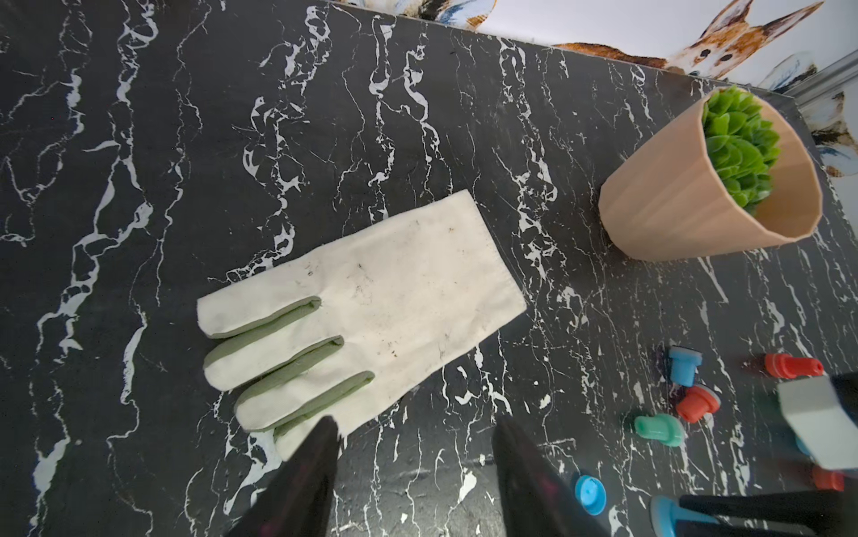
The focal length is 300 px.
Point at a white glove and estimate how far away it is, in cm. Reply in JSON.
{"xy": [371, 297], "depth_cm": 25.4}
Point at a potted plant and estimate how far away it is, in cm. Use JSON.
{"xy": [710, 186], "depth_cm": 23.5}
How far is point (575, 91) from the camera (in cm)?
40.1
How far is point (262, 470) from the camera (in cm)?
21.4
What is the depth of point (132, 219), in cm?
23.2
